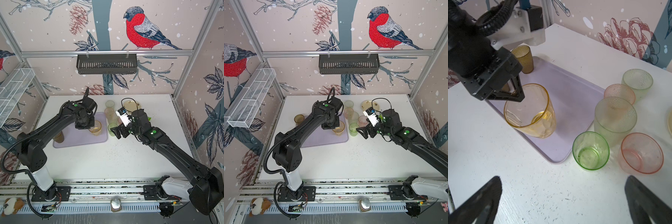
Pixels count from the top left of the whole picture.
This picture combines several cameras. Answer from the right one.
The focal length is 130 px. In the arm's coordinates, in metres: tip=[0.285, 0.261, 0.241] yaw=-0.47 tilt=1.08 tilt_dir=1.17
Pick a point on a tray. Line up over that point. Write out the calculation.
Tray: at (571, 97)
Going straight down, the gripper lands at: (575, 196)
Offset right in the image ~ 0.004 m
Offset up in the image ~ 0.262 m
Image right, in the arm's axes = (cos(yaw), sin(yaw)) = (cos(-0.47), sin(-0.47)) = (0.892, -0.453)
Image up, in the arm's axes = (-sin(yaw), cos(yaw)) = (0.453, 0.892)
Move = offset right * image right + offset up * image up = 0.004 * (0.892, -0.453) + 0.262 * (0.453, 0.892) = (0.122, 0.232) m
New position = tip + move = (0.285, 0.261) + (0.122, 0.232) = (0.407, 0.493) m
Distance to move = sqrt(0.122**2 + 0.232**2) = 0.262 m
Lined up already (within 0.02 m)? 0.262 >= 0.02, so no
